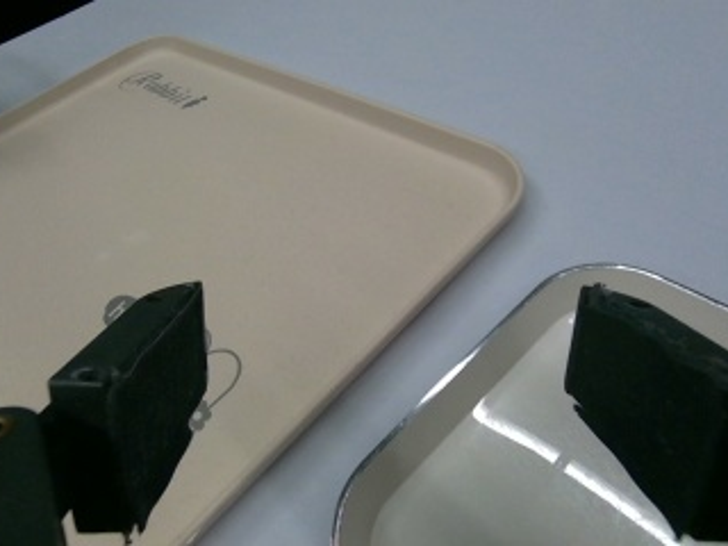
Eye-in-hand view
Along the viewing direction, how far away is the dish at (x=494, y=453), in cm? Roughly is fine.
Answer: 17 centimeters
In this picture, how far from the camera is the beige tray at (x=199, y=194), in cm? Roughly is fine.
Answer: 29 centimeters
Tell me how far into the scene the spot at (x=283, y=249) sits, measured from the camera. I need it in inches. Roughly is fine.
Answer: 10 inches
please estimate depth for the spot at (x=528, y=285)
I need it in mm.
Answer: 212 millimeters
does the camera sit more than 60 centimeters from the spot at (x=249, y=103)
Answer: Nope
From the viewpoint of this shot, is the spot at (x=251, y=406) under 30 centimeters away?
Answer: Yep
